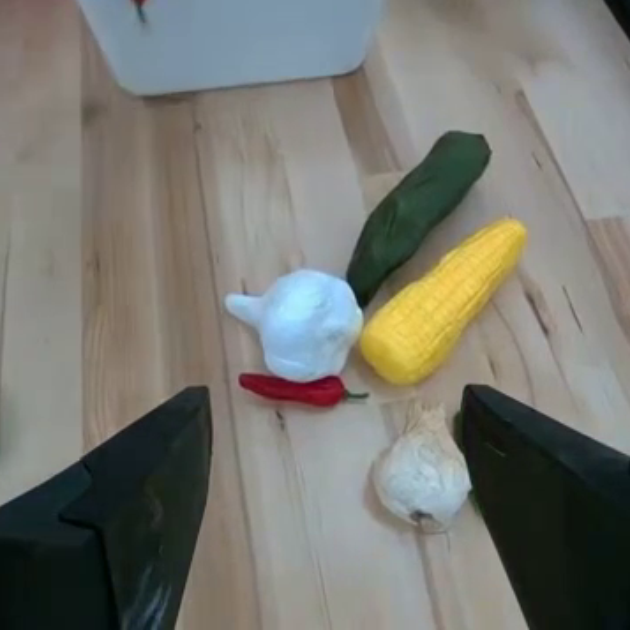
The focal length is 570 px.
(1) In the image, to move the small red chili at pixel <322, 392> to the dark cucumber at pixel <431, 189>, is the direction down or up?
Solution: up
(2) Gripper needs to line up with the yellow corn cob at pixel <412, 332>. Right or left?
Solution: right
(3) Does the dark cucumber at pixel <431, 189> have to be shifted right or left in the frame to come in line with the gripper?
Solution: left
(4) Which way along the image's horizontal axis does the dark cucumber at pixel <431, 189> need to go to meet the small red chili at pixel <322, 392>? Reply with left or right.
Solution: left
